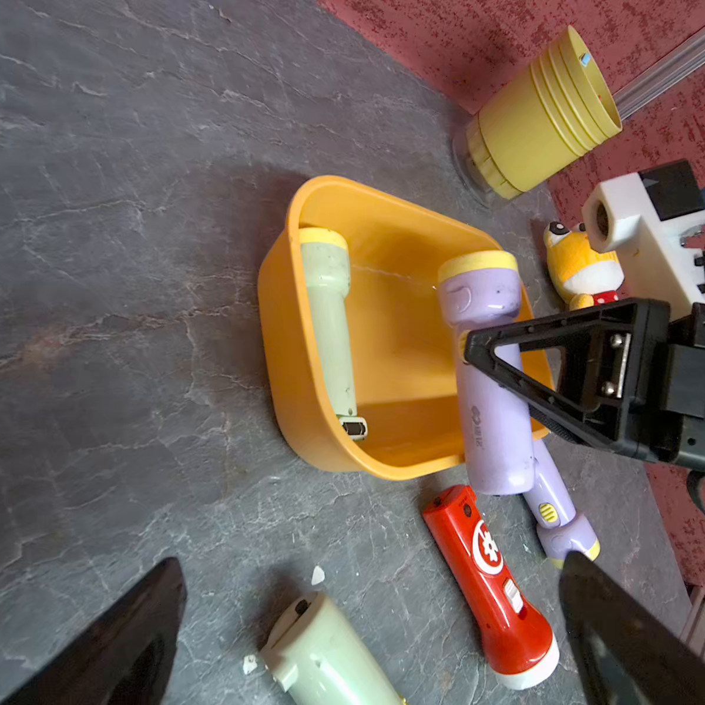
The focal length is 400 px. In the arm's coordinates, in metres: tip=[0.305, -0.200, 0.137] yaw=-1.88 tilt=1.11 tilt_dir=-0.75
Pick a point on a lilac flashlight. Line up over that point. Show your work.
Lilac flashlight: at (491, 402)
Where the gripper would land: (192, 569)
Gap right in the image: about 0.104 m
Gap up in the image: about 0.073 m
Image right, in the arm's axes = (cos(yaw), sin(yaw)) = (cos(-1.88), sin(-1.88)) = (-0.304, -0.953)
Image up, in the arm's axes = (-sin(yaw), cos(yaw)) = (0.953, -0.304)
Move = gap right * image right + gap up * image up = 0.104 * (-0.304, -0.953) + 0.073 * (0.953, -0.304) = (0.038, -0.121) m
New position = tip + move = (0.305, -0.200) + (0.038, -0.121) = (0.343, -0.321) m
Distance to move = sqrt(0.038^2 + (-0.121)^2) = 0.127 m
Lined up before moving (within 0.02 m)? 0.127 >= 0.02, so no
